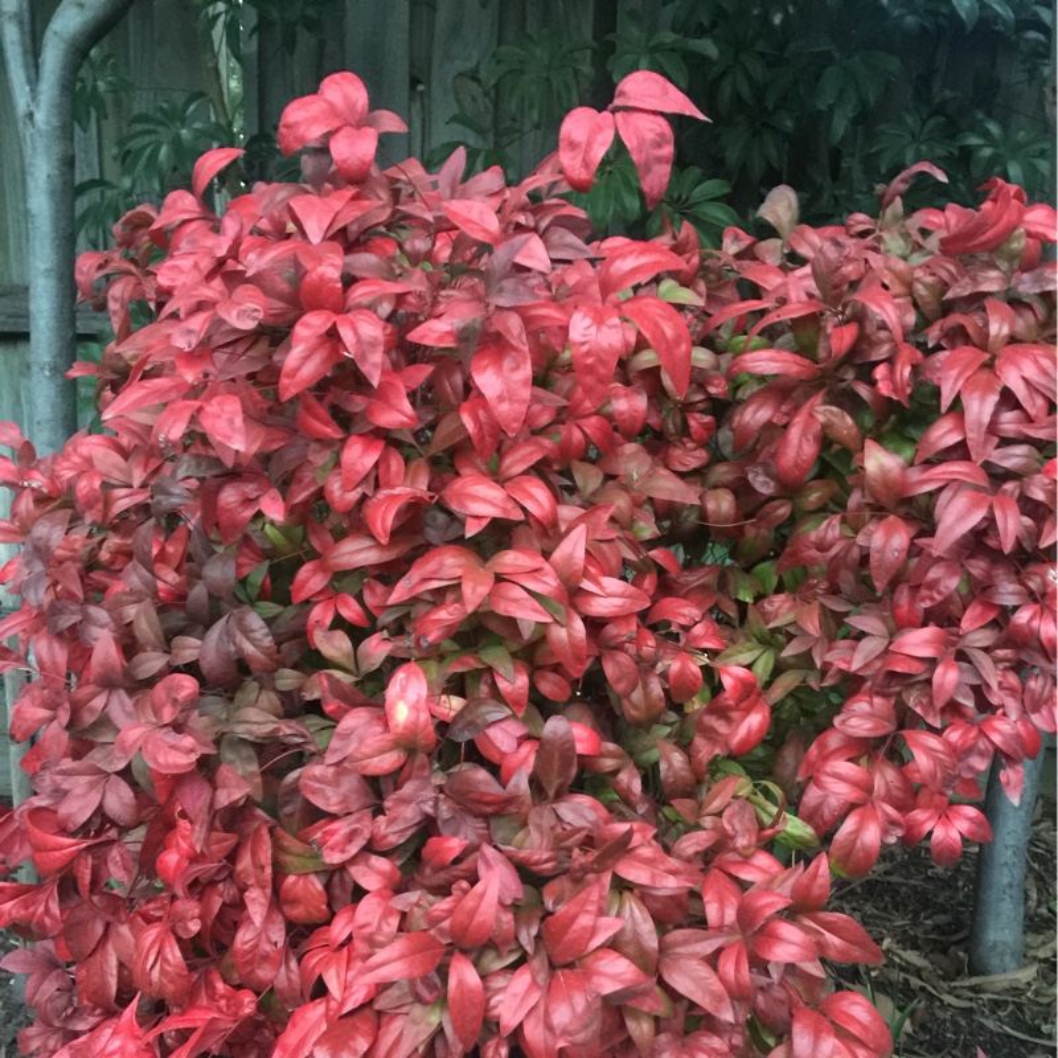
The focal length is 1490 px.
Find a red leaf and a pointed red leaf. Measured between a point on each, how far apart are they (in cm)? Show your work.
Red leaf: pixel (595, 348), depth ≈ 74.6 cm
Pointed red leaf: pixel (653, 95), depth ≈ 76.6 cm
Difference across the image ≈ 13.6 cm
Depth difference = 76.6 - 74.6 = 2.0 cm
Straight-line distance = √(difference across the image² + depth difference²) = √(13.6² + 2.0²) = 13.7 cm
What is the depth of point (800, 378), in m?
0.853
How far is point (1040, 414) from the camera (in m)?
0.792
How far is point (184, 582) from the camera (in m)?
0.822
